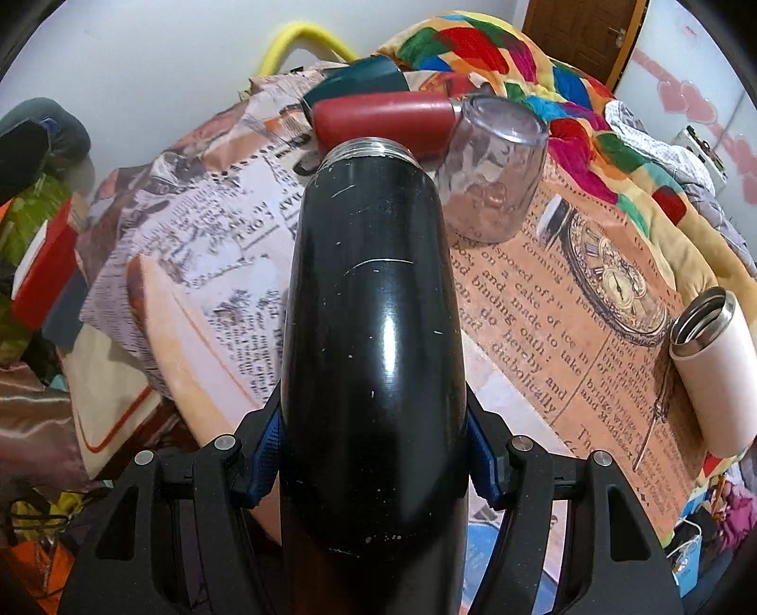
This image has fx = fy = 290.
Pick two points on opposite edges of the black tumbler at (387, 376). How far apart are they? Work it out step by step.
Physical span ~ 5.5 cm
Edge pixels: (282, 376), (464, 376)
Span in the image = 464 - 282 = 182 px
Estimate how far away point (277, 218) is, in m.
0.203
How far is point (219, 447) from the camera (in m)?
0.068
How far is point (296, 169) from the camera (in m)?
0.226
